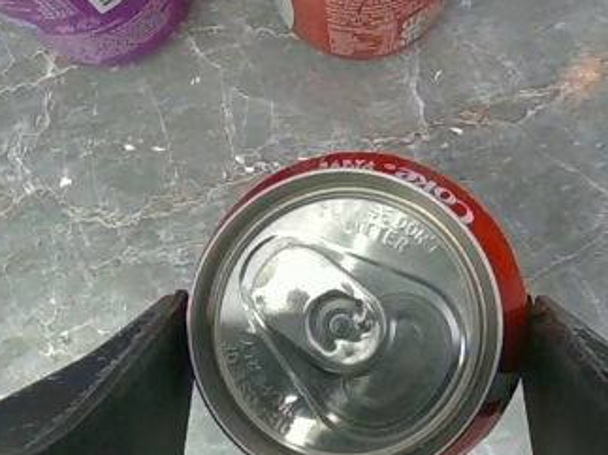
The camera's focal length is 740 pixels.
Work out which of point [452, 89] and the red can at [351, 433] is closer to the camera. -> the red can at [351, 433]
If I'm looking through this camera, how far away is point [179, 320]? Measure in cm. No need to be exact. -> roughly 13 cm
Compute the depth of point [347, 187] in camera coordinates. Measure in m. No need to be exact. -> roughly 0.13 m
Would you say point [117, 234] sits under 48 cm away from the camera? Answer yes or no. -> yes
